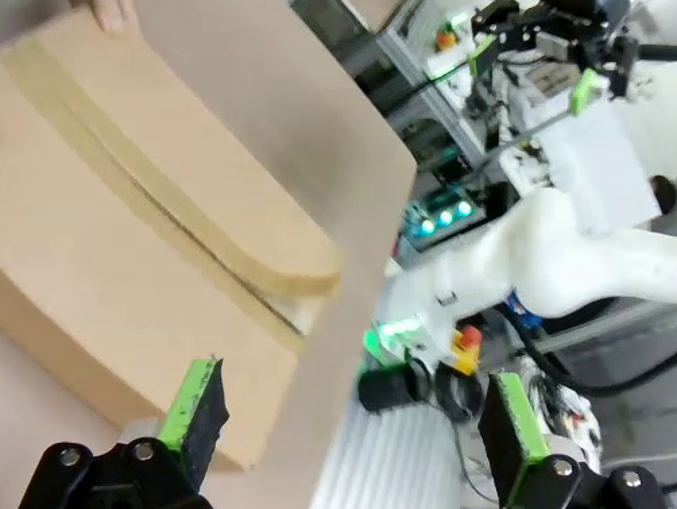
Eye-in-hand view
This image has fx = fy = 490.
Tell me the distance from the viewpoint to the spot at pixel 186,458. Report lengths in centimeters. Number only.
9.7
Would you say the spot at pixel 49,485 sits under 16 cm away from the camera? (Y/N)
Y
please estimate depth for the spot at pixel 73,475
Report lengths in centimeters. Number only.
7.8
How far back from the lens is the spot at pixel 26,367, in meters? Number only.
0.312
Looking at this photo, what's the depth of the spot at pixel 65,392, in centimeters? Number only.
32.4
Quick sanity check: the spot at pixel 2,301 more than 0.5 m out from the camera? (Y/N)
N
